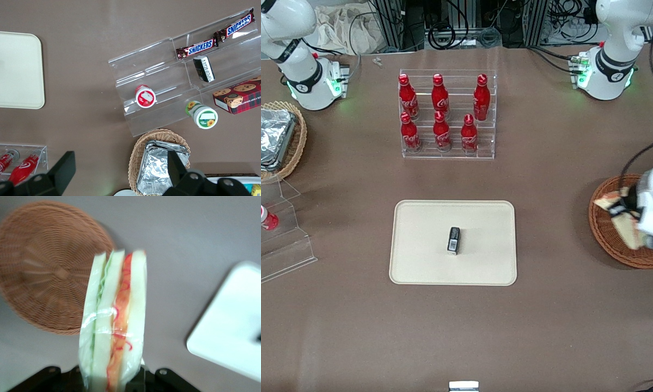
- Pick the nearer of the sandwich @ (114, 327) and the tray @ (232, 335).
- the sandwich
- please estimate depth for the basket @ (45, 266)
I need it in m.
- approximately 0.383 m
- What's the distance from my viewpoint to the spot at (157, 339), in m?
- approximately 0.445 m
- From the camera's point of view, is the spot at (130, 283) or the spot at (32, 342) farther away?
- the spot at (32, 342)
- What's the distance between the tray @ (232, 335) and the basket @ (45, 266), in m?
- approximately 0.518 m
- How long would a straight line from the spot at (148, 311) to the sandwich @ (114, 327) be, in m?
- approximately 0.320 m
